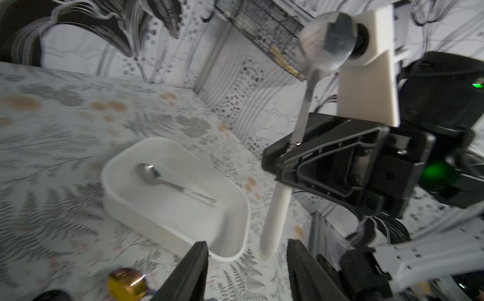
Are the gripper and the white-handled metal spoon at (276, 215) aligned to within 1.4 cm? No.
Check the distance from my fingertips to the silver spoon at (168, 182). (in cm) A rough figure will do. 30 cm.
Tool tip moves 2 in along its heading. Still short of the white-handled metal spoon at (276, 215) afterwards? No.
